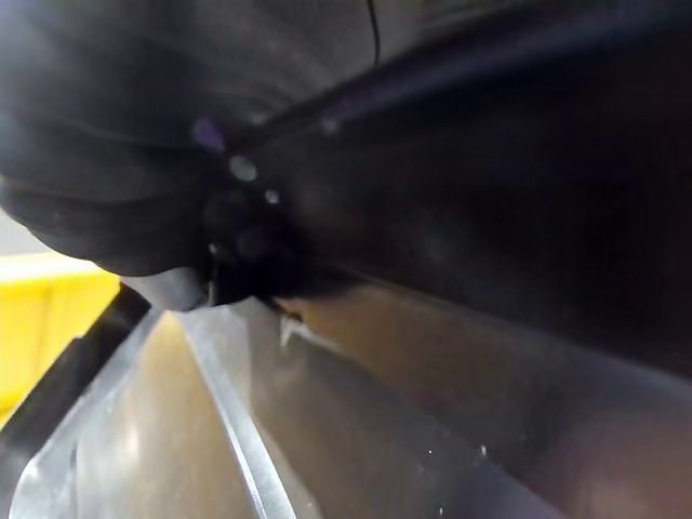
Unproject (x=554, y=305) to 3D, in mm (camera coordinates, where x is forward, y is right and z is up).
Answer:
(74, 49, -7)

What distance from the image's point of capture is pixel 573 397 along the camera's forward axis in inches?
2.51

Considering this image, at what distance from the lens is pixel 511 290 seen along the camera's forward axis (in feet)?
0.254

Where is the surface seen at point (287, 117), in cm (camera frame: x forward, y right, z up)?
(7.2, -1.1, 3.5)

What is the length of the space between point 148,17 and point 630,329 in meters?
0.095

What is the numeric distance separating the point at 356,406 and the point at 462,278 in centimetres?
4.1

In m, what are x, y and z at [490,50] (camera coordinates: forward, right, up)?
(0.056, 0.027, 0.039)

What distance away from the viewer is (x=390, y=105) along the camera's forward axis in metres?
0.067

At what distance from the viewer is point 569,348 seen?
2.79 inches

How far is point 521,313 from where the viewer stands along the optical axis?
7.8cm

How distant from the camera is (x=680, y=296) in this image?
0.060m

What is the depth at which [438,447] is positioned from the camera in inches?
2.48

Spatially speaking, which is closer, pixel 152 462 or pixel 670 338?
pixel 670 338

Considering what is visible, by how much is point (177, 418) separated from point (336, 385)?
0.052m

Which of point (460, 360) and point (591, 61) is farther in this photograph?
point (460, 360)

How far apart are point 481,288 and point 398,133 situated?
4.2cm

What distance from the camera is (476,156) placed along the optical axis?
68 millimetres

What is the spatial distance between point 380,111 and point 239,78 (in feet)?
0.119

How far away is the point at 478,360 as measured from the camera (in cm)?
7.4

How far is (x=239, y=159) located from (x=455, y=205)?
0.054 metres

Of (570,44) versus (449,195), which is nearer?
(570,44)
